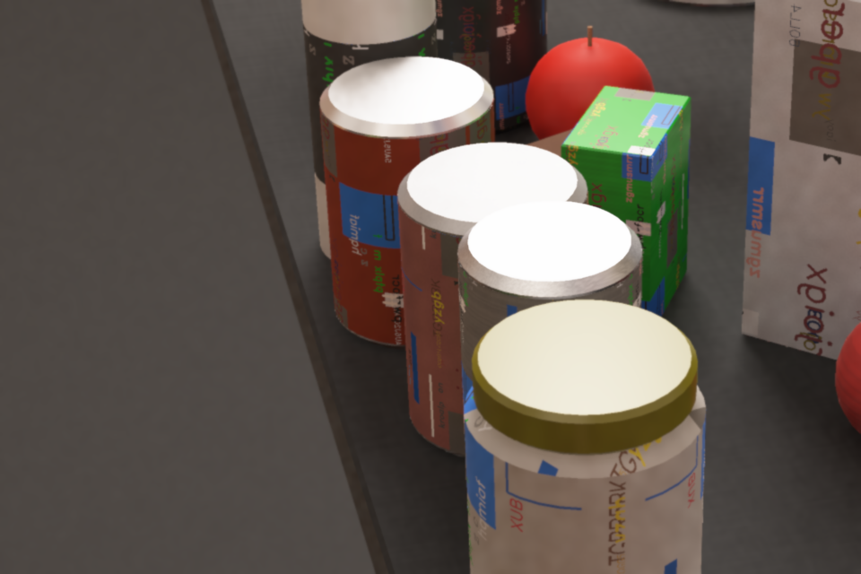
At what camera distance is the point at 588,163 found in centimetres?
88.4

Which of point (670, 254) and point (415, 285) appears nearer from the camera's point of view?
point (415, 285)

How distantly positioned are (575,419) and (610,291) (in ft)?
0.34

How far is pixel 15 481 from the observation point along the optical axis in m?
2.30

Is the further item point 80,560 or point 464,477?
point 80,560

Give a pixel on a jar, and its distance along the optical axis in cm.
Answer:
[585,444], 63.7 cm

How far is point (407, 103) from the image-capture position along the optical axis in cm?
87.8

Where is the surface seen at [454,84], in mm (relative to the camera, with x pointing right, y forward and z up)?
(10, 892, 86)

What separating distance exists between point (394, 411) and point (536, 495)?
0.23m

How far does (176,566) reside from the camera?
216.0 cm

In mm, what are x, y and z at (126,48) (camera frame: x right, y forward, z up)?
(-477, 3292, 374)

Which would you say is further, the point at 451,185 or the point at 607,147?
the point at 607,147

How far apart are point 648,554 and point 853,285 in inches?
10.00

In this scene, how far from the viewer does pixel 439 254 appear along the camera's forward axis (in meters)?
0.80

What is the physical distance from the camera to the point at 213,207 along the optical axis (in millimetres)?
2828

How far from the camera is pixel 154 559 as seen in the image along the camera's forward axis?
217.2 cm

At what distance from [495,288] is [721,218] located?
304 millimetres

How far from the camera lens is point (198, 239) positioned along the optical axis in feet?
9.04
